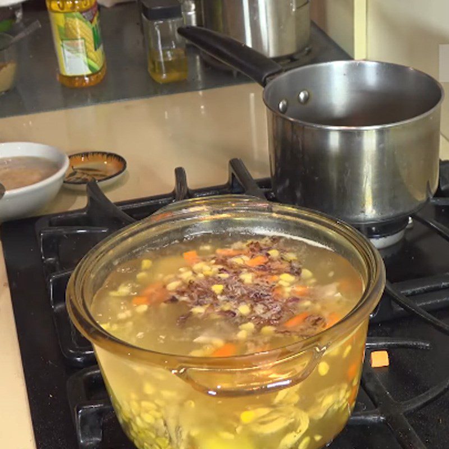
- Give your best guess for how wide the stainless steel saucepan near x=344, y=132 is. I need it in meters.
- approximately 0.160 meters
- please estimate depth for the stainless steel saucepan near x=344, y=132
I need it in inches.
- approximately 47.1 inches
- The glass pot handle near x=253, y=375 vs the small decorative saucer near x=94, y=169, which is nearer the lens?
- the glass pot handle
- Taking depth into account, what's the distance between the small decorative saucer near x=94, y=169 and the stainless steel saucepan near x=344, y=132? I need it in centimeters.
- approximately 46.2 centimeters
